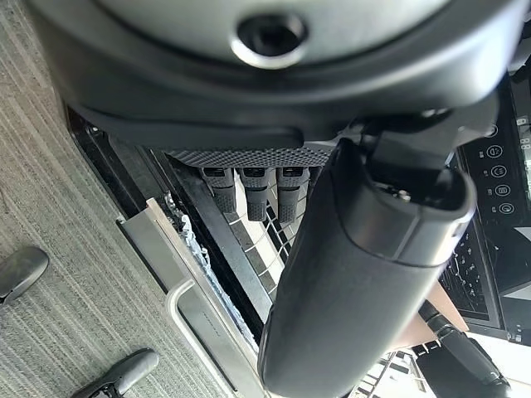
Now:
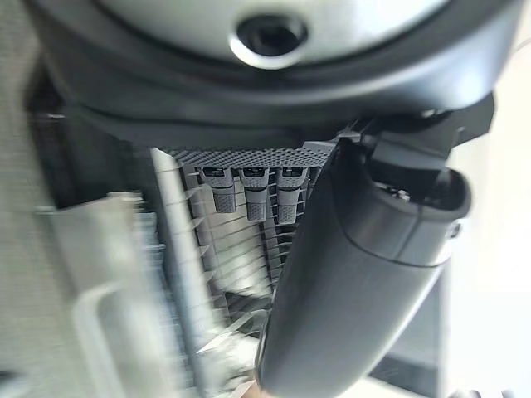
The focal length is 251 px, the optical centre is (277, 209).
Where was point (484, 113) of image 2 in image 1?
on the gripper
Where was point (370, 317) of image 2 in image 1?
on the gripper
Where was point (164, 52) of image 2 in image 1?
on the gripper
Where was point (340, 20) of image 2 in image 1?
on the gripper
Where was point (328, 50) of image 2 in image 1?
on the gripper
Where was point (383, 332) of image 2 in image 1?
on the gripper
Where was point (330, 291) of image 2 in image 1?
on the gripper
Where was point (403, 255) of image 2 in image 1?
on the gripper
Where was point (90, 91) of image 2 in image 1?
on the gripper
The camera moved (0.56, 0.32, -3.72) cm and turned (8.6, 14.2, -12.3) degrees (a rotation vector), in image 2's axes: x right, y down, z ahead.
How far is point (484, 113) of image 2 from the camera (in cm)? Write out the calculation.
Same point in image 1: it moves with the camera, so can't triangulate
Depth: about 5.6 cm
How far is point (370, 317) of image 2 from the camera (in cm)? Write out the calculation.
Same point in image 1: it moves with the camera, so can't triangulate
Depth: about 6.7 cm
